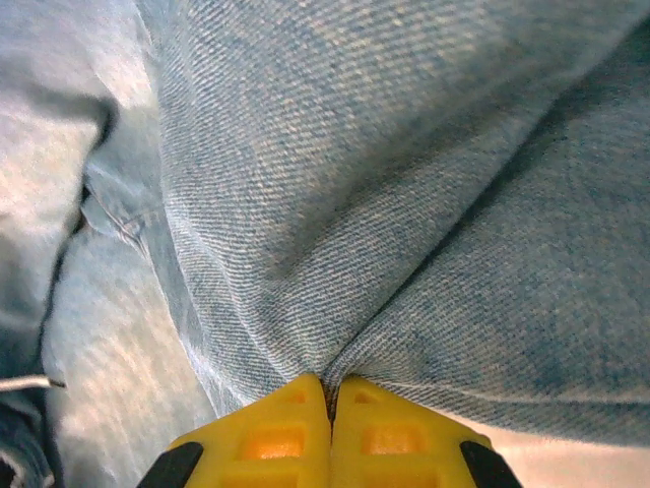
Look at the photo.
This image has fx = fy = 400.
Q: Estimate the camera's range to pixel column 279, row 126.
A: About 78 millimeters.
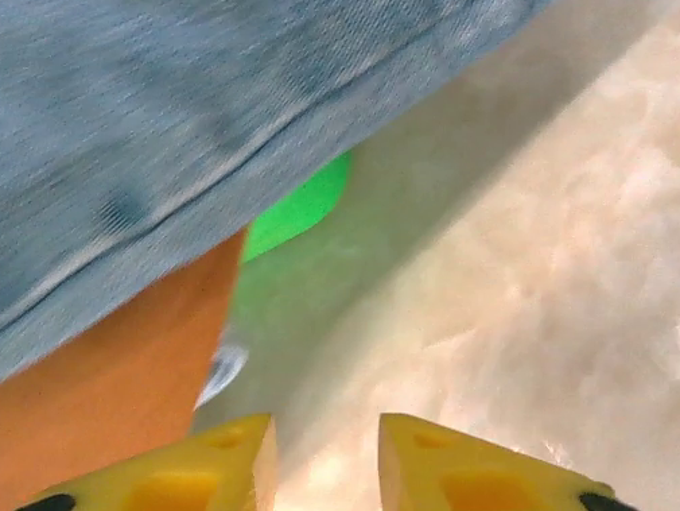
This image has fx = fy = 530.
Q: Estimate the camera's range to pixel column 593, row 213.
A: About 197 millimeters.
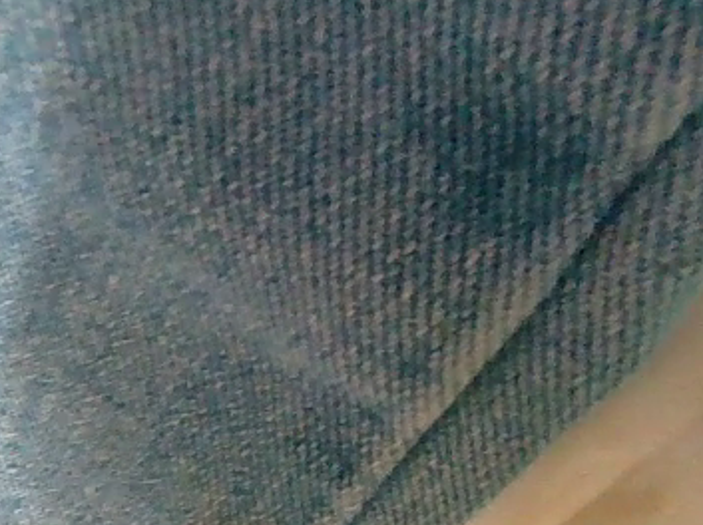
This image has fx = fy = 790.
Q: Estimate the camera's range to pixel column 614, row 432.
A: About 70 millimeters.
